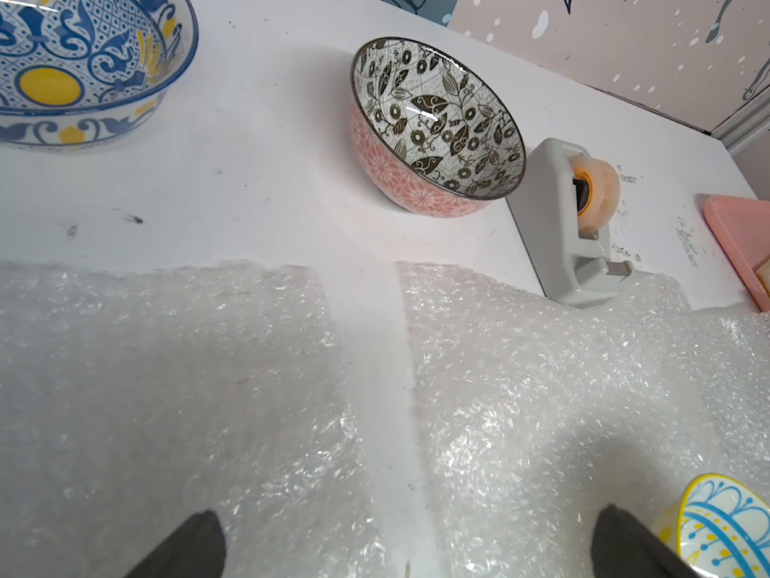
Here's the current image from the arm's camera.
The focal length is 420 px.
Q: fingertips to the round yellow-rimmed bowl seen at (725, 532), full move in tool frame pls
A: 17.4 centimetres to the right; 12.4 centimetres down; 8.6 centimetres forward
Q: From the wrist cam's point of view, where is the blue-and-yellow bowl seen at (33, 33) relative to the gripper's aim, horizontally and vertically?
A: 17.7 centimetres to the left; 10.3 centimetres up
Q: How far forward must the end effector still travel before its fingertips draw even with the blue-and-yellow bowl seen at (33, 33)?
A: approx. 16.5 centimetres
